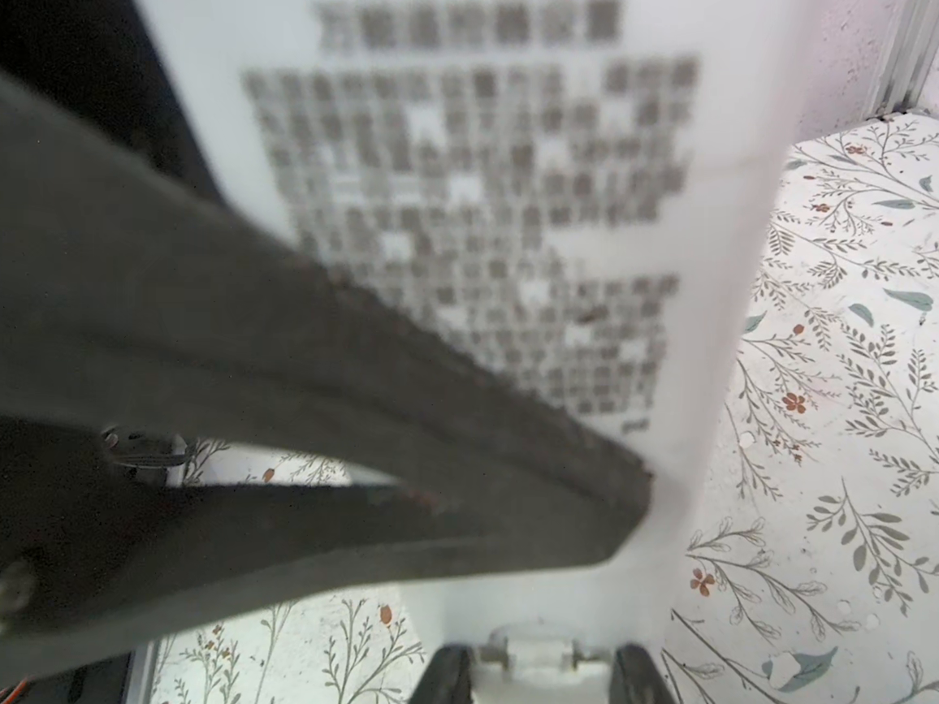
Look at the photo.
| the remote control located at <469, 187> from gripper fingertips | 8.2 centimetres |
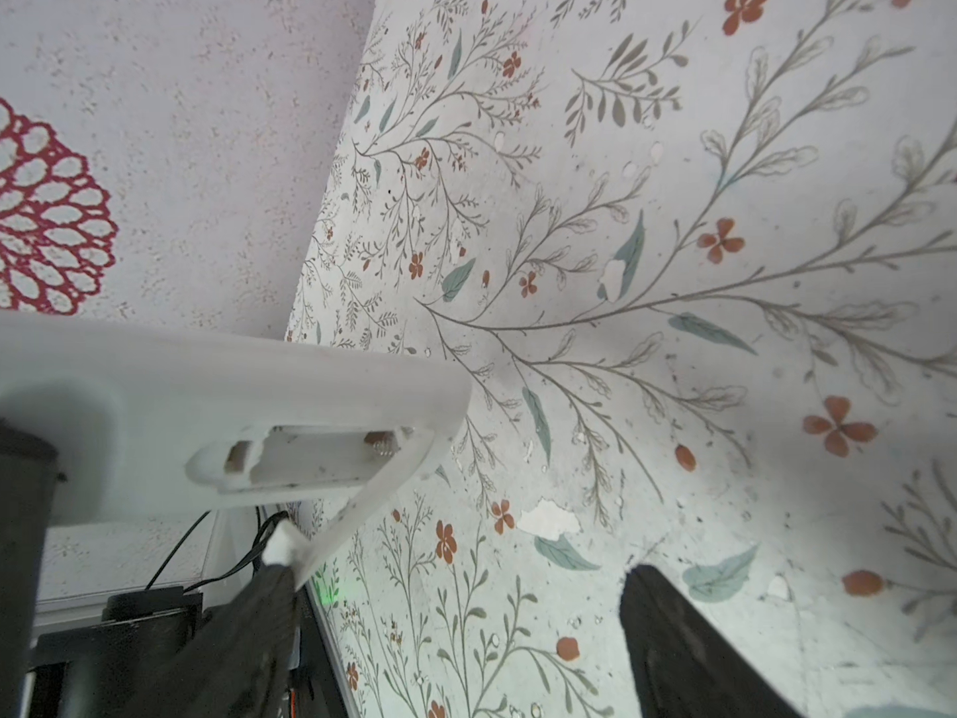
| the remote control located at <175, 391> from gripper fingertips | 7.2 centimetres |
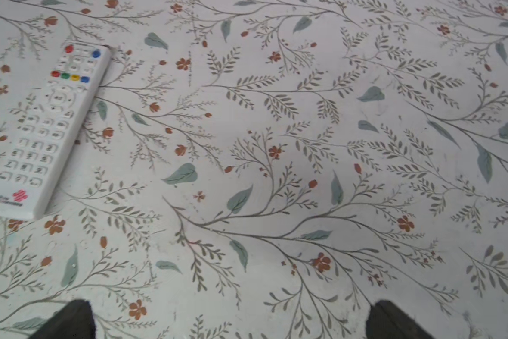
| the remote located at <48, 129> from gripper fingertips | 26.6 centimetres |
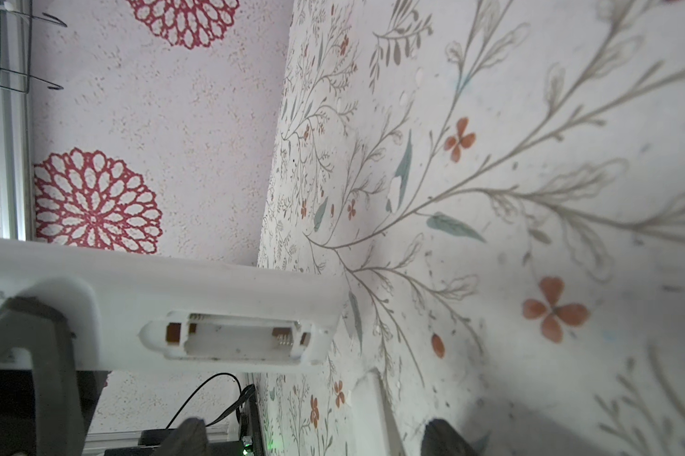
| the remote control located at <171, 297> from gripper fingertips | 6.9 centimetres |
